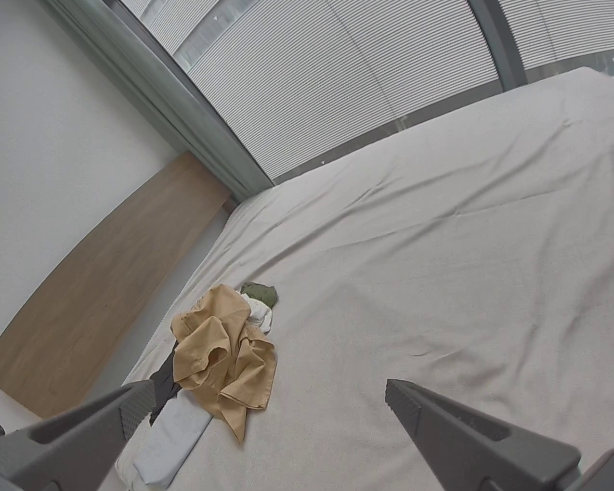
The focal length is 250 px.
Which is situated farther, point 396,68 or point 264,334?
point 396,68

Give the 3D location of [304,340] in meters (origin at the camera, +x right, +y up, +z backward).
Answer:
(-0.003, -0.197, -0.499)

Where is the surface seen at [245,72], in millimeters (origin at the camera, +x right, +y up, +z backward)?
(-291, 909, -1134)

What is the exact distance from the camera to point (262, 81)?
1150 millimetres

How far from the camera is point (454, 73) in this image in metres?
0.94

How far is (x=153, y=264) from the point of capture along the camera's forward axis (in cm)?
100.7

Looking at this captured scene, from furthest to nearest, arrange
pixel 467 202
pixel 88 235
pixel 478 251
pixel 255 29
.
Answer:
pixel 255 29
pixel 88 235
pixel 467 202
pixel 478 251

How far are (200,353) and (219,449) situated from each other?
0.711 feet

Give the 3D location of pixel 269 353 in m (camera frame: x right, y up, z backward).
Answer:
(-0.076, -0.230, -0.501)

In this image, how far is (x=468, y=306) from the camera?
0.36 m

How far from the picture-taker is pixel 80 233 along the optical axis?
0.81 meters

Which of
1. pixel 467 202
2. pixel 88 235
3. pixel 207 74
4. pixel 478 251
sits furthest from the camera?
pixel 207 74

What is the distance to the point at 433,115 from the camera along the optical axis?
42.28 inches

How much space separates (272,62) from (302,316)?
1202 mm

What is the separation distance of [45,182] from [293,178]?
48.47 inches

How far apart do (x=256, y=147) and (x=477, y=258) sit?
1.30m

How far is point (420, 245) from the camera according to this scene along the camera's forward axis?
0.51 meters

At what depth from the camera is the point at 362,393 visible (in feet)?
1.16

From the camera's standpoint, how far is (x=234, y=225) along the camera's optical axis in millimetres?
1307

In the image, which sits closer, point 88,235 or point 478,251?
point 478,251

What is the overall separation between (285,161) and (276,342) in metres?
1.14

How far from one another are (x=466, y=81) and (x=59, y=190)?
188.7cm
